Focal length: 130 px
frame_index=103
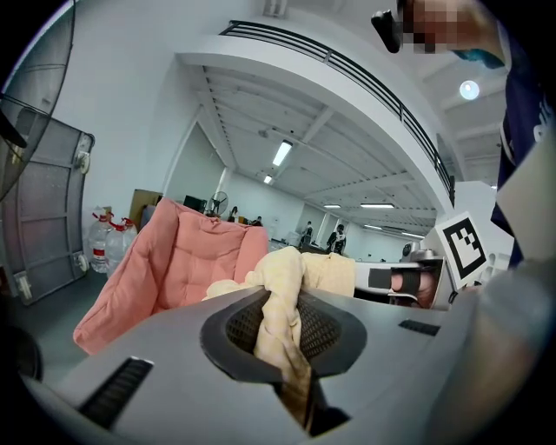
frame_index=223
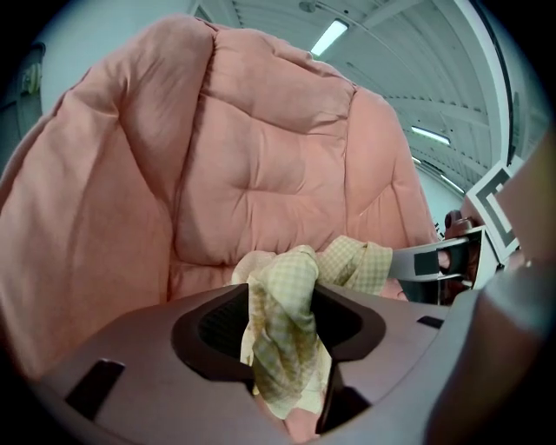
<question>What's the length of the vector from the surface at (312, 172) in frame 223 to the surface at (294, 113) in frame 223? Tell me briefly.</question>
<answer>Around 0.4 feet.</answer>
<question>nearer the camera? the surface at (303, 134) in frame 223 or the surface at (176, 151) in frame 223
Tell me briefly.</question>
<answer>The surface at (176, 151) in frame 223, I think.</answer>
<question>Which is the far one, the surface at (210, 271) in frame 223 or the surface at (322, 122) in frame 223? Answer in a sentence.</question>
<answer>The farther one is the surface at (322, 122) in frame 223.</answer>
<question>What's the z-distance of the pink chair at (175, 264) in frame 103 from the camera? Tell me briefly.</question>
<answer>Somewhere near 1.8 feet.</answer>
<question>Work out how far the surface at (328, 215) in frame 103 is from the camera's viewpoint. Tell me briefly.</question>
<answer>Depth: 17.2 feet.</answer>
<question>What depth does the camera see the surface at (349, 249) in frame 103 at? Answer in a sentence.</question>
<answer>The depth is 17.4 feet.</answer>
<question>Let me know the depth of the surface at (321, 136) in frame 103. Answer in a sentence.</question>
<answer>It's roughly 7.1 feet from the lens.</answer>
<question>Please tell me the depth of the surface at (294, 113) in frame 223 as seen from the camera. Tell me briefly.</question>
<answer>0.7 feet from the camera.</answer>
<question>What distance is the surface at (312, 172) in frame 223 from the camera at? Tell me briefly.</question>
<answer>Roughly 0.9 feet.</answer>
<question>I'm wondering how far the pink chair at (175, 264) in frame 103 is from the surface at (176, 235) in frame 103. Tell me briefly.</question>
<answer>Approximately 0.5 feet.</answer>
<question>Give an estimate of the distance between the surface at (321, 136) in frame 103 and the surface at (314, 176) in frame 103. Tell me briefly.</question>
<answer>Somewhere around 6.6 feet.</answer>
